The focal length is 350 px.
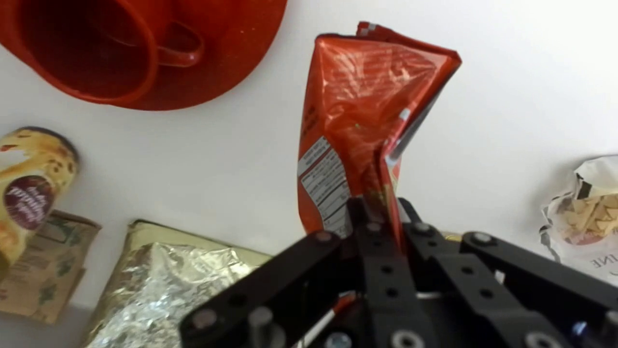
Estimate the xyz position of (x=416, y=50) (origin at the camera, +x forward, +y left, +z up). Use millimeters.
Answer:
(156, -47, 55)

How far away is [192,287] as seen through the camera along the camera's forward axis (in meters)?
0.450

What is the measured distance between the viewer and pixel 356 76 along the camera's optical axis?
0.526ft

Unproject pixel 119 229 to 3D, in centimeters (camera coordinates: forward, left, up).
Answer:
(48.0, 25.8, -7.4)

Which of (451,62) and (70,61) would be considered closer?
(451,62)

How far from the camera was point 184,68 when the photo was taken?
324mm

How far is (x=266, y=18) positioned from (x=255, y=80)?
0.203ft

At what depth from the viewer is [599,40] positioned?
1.041ft

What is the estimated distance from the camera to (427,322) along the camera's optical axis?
7.6cm

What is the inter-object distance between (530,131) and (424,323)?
0.380m

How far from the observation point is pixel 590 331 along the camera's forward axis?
94mm

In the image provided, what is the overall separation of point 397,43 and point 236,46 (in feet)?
0.625

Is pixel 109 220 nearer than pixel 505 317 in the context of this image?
No

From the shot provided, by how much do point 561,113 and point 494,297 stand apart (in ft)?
1.193

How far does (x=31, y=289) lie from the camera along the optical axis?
1.466 ft

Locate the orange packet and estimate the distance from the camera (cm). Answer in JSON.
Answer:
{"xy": [359, 101], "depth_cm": 15.7}

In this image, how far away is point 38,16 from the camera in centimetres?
27.6

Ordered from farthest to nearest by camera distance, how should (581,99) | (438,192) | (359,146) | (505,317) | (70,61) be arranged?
(438,192), (581,99), (70,61), (359,146), (505,317)
